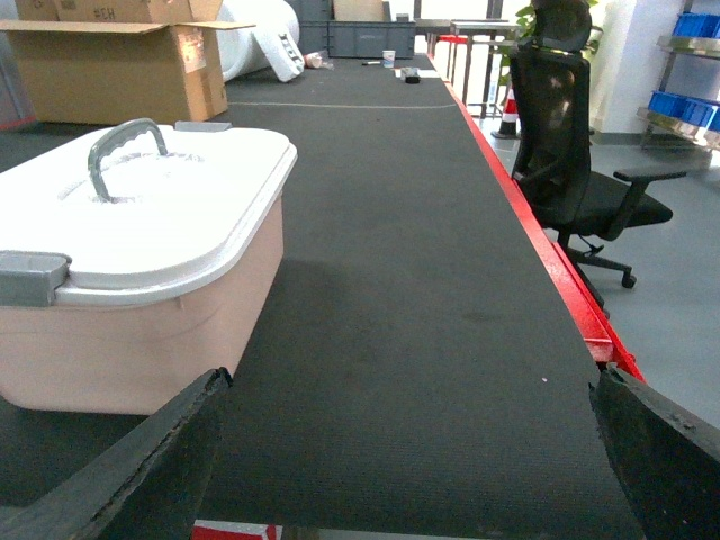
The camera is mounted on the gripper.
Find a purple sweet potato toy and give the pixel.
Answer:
I don't see the purple sweet potato toy anywhere in the frame.
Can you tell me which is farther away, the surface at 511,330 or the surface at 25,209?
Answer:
The surface at 511,330, it's more distant.
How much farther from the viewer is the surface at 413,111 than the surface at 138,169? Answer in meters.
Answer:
It's 1.036 metres deeper.
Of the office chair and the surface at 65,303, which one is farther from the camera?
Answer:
That would be the office chair.
